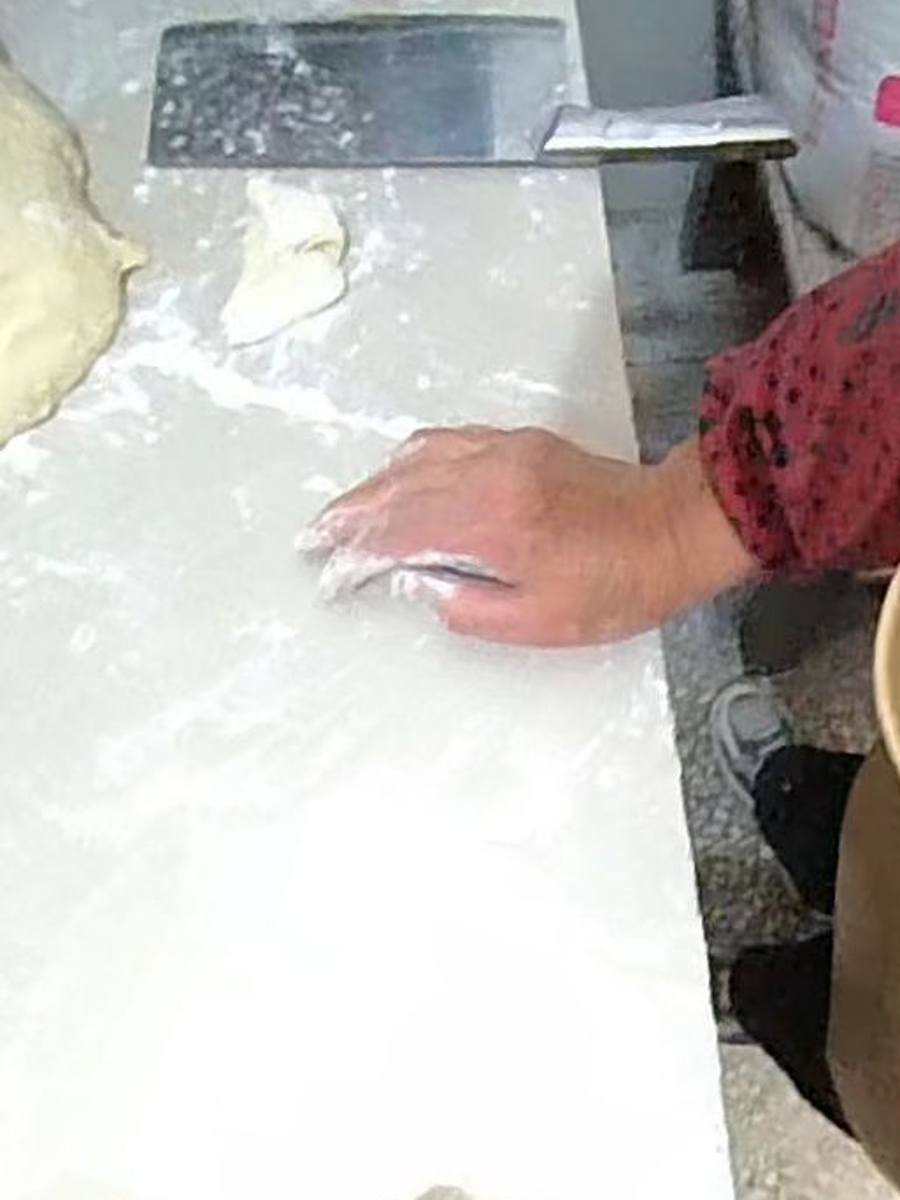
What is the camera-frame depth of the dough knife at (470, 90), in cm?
52.4
